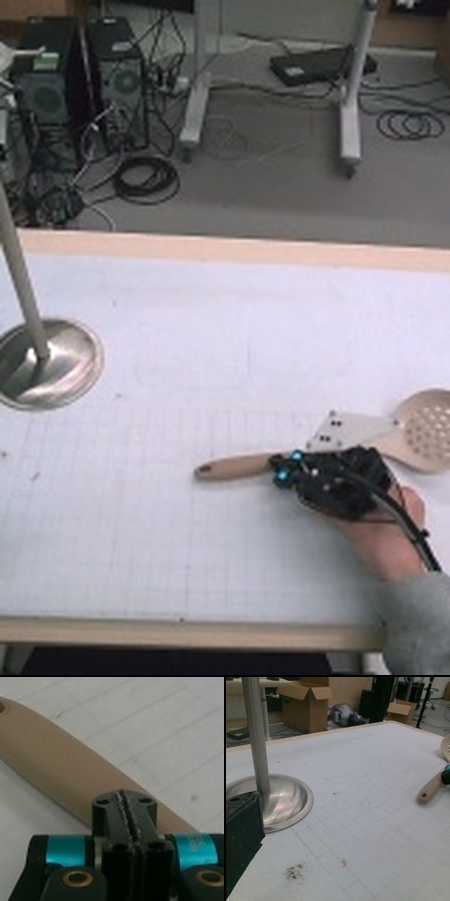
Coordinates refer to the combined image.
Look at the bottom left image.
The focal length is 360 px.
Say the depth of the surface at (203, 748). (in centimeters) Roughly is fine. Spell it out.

fifteen centimetres

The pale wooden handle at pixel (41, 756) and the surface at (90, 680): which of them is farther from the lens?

the surface at (90, 680)

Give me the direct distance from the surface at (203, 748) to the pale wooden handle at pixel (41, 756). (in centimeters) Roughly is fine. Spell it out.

seven centimetres

